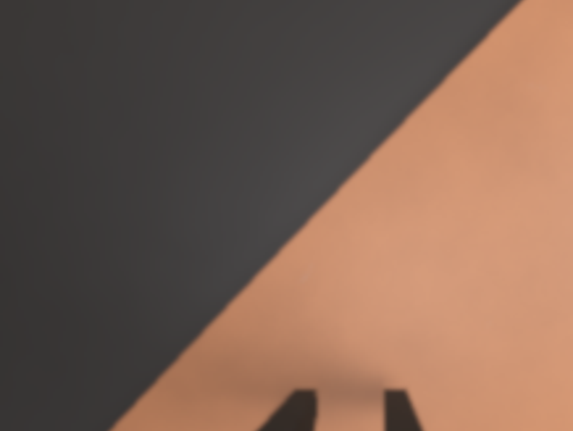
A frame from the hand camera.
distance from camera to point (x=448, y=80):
146 mm
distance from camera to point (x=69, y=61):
165 mm
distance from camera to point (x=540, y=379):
150 mm
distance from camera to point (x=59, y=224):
171 mm
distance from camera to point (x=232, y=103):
158 mm
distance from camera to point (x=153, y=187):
164 mm
